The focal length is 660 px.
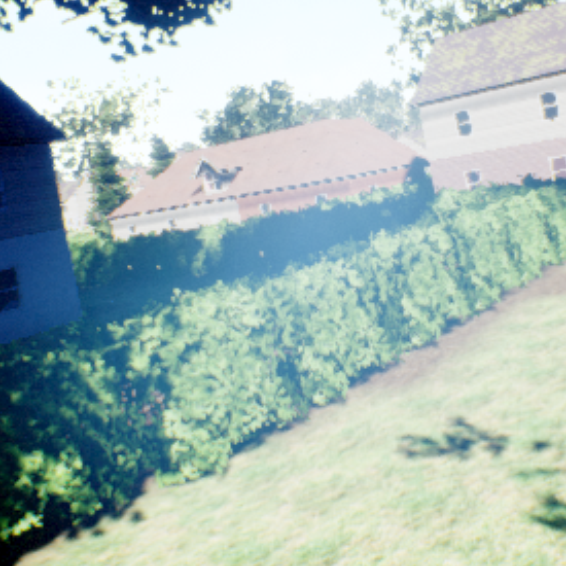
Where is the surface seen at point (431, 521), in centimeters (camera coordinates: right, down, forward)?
(157, 241, 719)

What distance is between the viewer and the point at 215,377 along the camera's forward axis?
9724 millimetres

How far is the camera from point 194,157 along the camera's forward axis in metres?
56.7

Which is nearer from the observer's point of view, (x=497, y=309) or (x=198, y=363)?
(x=198, y=363)

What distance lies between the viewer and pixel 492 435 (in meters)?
8.79

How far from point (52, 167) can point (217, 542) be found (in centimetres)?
2056

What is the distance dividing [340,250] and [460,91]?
87.2 ft

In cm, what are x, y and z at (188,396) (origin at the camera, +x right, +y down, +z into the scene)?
(-119, 141, 923)

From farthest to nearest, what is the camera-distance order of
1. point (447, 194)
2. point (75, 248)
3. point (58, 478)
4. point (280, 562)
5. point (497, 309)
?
point (75, 248), point (447, 194), point (497, 309), point (58, 478), point (280, 562)

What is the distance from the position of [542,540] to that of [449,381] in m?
4.72

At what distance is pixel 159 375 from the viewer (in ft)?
29.6

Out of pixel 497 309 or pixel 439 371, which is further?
pixel 497 309

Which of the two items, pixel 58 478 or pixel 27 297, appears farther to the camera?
pixel 27 297

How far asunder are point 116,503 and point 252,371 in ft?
7.72

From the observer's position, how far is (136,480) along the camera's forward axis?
9.39 m

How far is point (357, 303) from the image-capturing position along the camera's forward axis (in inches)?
464

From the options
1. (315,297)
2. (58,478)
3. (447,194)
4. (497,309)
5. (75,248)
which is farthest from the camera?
(75,248)

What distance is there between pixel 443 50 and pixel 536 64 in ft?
25.9

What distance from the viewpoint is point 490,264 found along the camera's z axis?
1495cm

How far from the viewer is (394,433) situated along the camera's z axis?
9.57m

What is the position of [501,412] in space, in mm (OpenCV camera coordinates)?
(3098, 1772, 9418)

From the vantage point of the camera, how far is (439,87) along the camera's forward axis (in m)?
37.0

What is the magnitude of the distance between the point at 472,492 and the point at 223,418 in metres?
3.55
